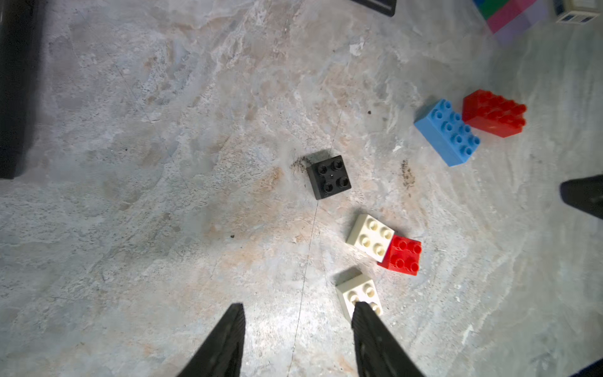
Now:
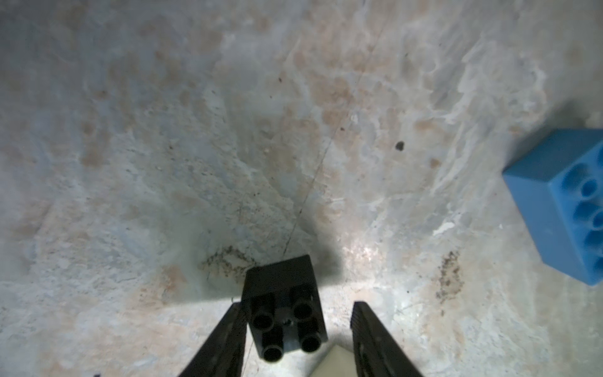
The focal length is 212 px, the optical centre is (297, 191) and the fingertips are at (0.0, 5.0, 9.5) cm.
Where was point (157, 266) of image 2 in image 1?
[271, 166]
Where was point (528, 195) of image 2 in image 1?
[424, 128]
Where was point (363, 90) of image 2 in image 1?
[351, 92]
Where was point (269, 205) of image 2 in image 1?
[319, 137]
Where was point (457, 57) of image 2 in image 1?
[382, 81]
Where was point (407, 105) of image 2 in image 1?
[368, 97]
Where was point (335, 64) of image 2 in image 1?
[340, 84]
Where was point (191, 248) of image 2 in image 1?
[286, 157]
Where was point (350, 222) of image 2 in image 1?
[355, 145]
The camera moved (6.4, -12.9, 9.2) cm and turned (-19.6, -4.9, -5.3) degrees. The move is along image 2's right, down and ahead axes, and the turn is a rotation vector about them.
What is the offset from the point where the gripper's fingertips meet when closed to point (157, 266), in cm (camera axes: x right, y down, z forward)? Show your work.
Same point in image 1: (271, 166)
Lens distortion: small
With the camera's turn undone = (271, 166) rotated by (19.6, 4.9, 5.3) degrees = (294, 85)
Shift in y = 85 − 266 = -181 px
Pixels from centre = 85 − 191 = -106 px
Depth = (focal length × move down − pixels from centre × move ahead) / shift = (212 × (-12.9) − (-106) × 9.2) / (-181) = (-2734.8 − (-975.2)) / (-181) = -1759.6 / (-181) = 9.7 cm
Right of the camera ≈ -6.4 cm
Down from the camera ≈ 3.2 cm
Offset = (right, down, depth) − fingertips = (-6.4, 3.2, 9.7) − (0.0, 5.0, 9.5) = (-6.4, -1.8, 0.2) cm
Between the fingers? no
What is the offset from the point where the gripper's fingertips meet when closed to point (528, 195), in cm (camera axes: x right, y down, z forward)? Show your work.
Same point in image 1: (424, 128)
Lens distortion: small
With the camera's turn undone = (424, 128) rotated by (19.6, 4.9, 5.3) degrees = (487, 46)
Shift in y = 46 − 195 = -149 px
Pixels from centre = 46 − 191 = -145 px
Depth = (focal length × move down − pixels from centre × move ahead) / shift = (212 × (-12.9) − (-145) × 9.2) / (-149) = (-2734.8 − (-1334)) / (-149) = -1400.8 / (-149) = 9.4 cm
Right of the camera = (x − centre x) × depth / focal length = (528 − 297) × 9.4 / 212 = 10.2 cm
Down from the camera = (y − centre y) × depth / focal length = (195 − 191) × 9.4 / 212 = 0.2 cm
Offset = (right, down, depth) − fingertips = (10.2, 0.2, 9.4) − (0.0, 5.0, 9.5) = (10.2, -4.8, -0.1) cm
Between the fingers? no
